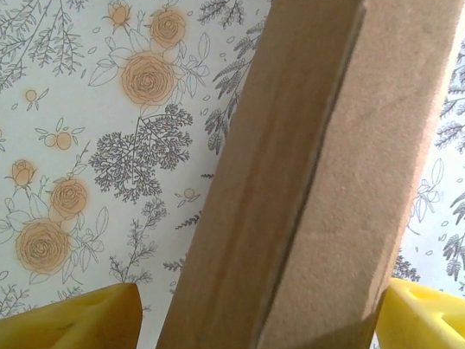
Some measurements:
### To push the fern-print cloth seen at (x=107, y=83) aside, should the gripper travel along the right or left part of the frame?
Left

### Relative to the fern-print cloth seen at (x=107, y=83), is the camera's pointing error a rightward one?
Yes

